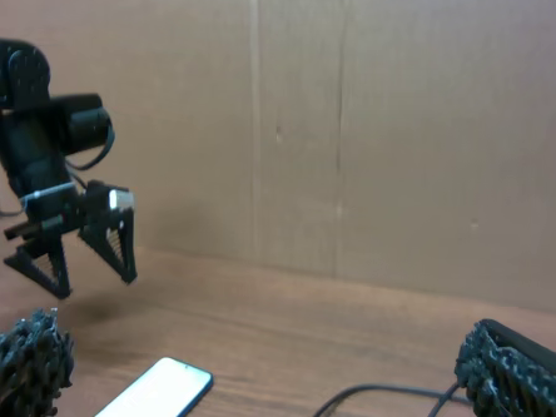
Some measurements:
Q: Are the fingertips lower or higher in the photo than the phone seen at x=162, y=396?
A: higher
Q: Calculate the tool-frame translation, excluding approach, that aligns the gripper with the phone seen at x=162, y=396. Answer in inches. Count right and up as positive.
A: [-4.7, -11.8]
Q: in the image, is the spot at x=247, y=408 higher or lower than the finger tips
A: lower
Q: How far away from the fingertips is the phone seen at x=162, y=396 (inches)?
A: 15.5
